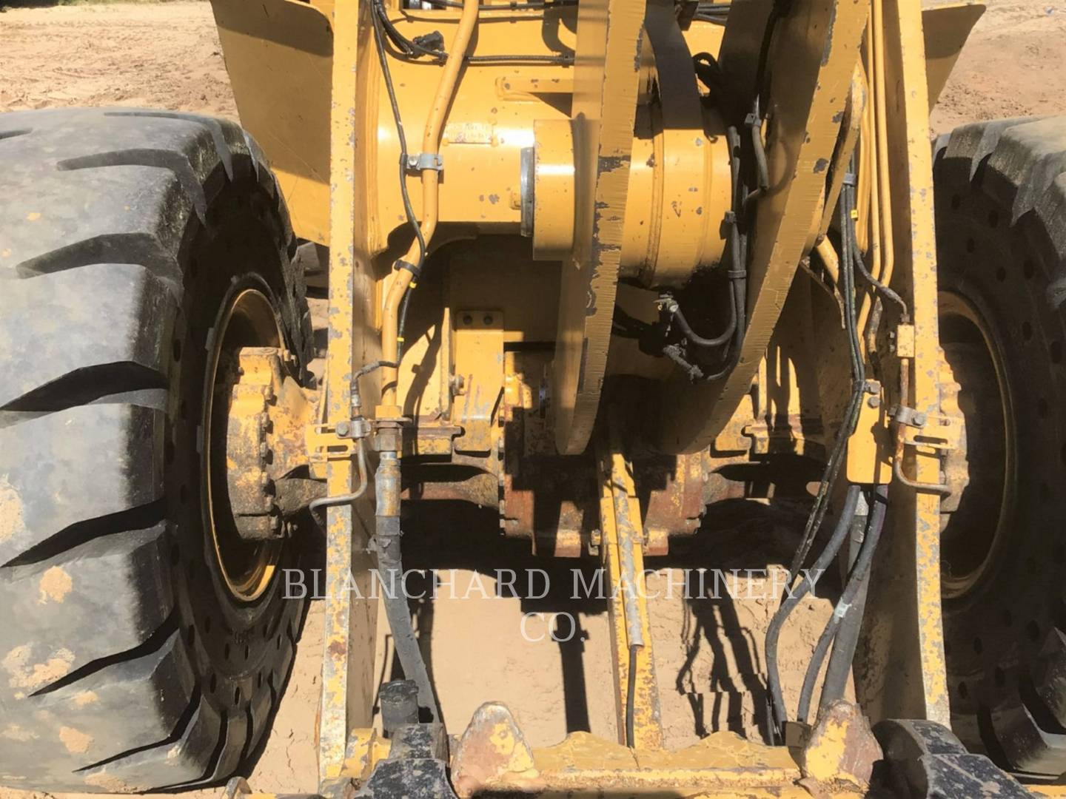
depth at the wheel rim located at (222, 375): 1.86m
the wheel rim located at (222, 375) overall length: 0.64m
